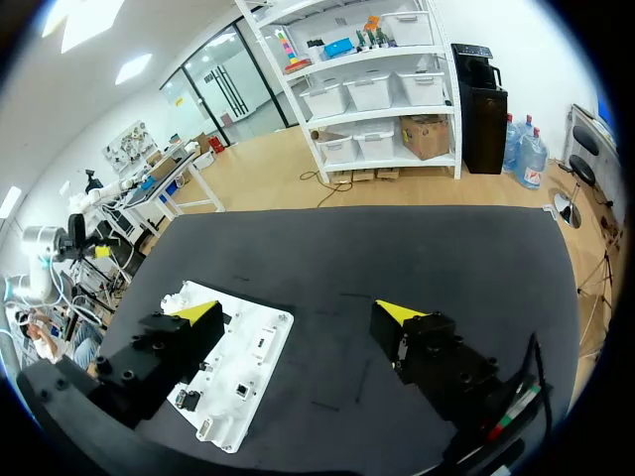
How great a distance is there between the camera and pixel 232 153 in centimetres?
330.9

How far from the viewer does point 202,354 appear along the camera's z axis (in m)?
0.079

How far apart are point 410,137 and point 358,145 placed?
1.344 ft

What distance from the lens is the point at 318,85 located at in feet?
4.259

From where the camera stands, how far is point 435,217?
30.4cm

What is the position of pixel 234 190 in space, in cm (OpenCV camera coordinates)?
(-80.4, -46.5, 224.4)

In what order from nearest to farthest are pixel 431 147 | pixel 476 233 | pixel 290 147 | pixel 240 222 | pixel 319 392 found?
pixel 319 392, pixel 476 233, pixel 240 222, pixel 431 147, pixel 290 147

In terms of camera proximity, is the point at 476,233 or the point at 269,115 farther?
the point at 269,115

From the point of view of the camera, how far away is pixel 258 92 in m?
2.614

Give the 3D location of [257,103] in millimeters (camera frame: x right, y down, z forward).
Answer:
(-759, -2009, 2776)

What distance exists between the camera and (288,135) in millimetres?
2838

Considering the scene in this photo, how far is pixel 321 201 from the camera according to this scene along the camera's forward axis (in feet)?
5.122

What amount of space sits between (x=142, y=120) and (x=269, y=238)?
419.0 cm

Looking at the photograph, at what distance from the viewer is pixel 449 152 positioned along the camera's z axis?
118.7 cm

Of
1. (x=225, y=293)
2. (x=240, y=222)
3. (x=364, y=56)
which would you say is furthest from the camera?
(x=364, y=56)

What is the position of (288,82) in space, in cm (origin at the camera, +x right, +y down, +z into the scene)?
(-12.1, -101.0, 115.4)

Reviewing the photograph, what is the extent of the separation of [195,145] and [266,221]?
11.194 ft

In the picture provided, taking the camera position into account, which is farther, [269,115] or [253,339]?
[269,115]

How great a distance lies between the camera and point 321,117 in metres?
1.326

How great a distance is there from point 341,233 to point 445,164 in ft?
4.317

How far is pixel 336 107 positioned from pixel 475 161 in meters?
1.074

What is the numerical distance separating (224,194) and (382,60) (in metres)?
2.102
